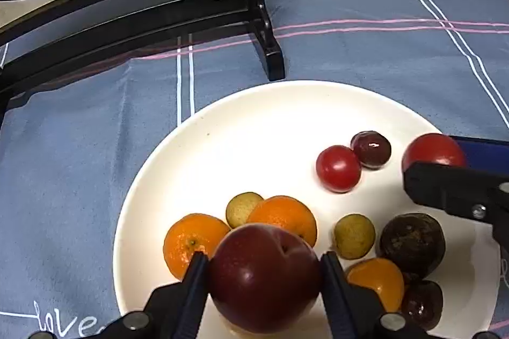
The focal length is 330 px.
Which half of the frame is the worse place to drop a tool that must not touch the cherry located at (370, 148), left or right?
right
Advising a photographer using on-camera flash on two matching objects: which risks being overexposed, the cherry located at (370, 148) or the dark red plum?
the dark red plum
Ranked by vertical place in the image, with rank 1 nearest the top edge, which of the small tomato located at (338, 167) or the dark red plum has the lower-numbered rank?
the small tomato
